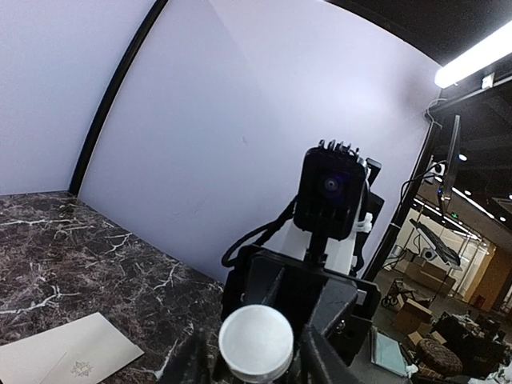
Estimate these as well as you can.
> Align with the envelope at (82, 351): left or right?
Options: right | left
left
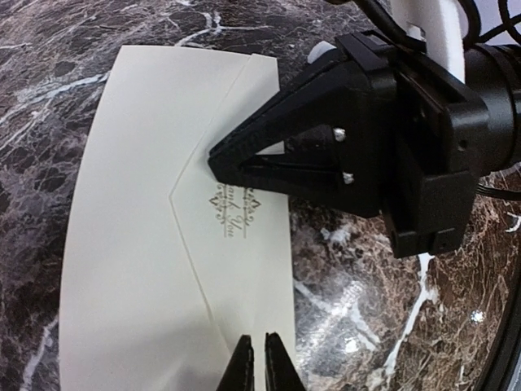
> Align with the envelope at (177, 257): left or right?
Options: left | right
left
